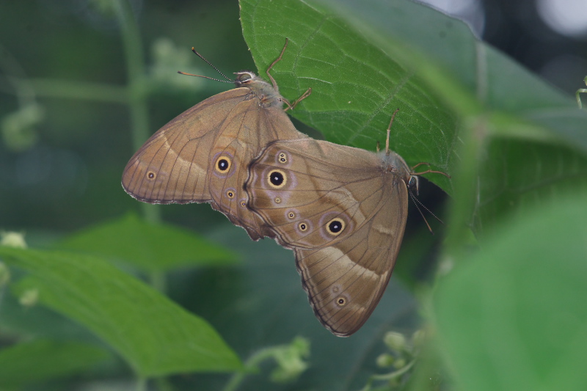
Question: The green leaf seen at <147, 244> and the spot at <344, 319>: which of them is farther from the lens?
Answer: I think the green leaf seen at <147, 244>.

Question: Which would the camera see as farther away: the spot at <580, 285> or the brown butterfly seen at <335, 221>?
Answer: The brown butterfly seen at <335, 221> is the more distant one.

Question: Looking at this photo, what's the depth of the mating butterfly pair?
Answer: Roughly 5.1 in from the viewpoint.

Question: How far is the butterfly seen at <214, 150> located from the spot at <245, 331>?
Answer: My estimate is 1.8 in.

